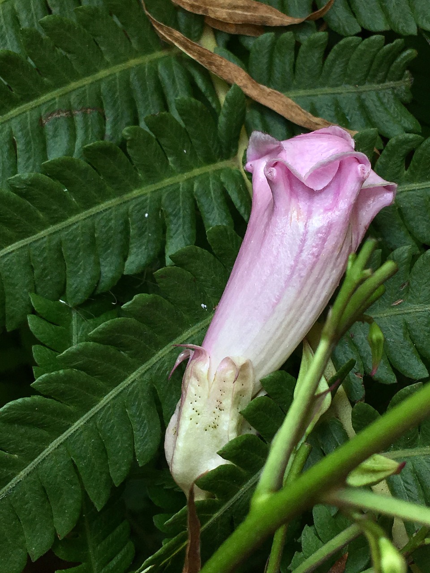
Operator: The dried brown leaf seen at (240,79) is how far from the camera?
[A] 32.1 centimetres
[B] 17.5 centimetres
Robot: [B]
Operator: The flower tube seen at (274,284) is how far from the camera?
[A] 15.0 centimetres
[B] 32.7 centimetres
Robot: [A]
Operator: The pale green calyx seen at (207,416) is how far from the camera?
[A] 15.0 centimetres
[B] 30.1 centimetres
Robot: [A]
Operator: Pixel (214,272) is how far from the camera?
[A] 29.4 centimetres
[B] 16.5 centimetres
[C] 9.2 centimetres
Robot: [B]
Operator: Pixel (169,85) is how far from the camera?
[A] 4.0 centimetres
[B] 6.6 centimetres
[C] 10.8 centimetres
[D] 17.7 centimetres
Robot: [D]
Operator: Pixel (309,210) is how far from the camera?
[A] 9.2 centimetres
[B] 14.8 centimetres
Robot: [B]
